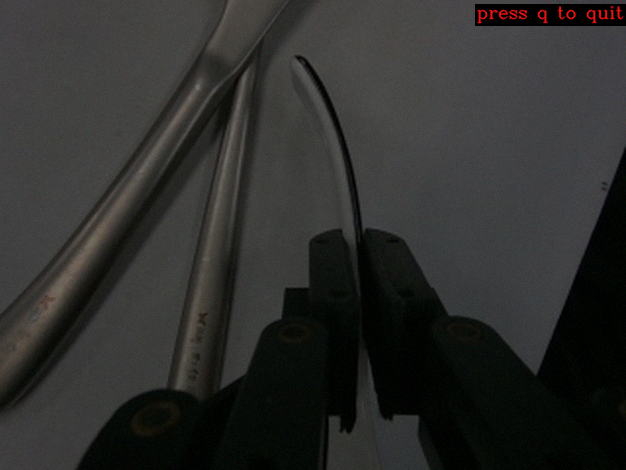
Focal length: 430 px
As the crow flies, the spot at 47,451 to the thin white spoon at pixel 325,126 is 11cm.
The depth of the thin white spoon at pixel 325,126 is 11cm.
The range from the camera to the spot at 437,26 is 13cm.
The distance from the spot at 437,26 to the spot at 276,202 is 7cm.
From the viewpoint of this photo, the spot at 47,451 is 11cm away.
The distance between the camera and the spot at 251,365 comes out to 6cm.
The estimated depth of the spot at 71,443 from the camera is 11cm.
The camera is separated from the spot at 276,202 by 12cm.
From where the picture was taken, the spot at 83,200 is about 12cm away.
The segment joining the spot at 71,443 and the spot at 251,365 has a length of 8cm.
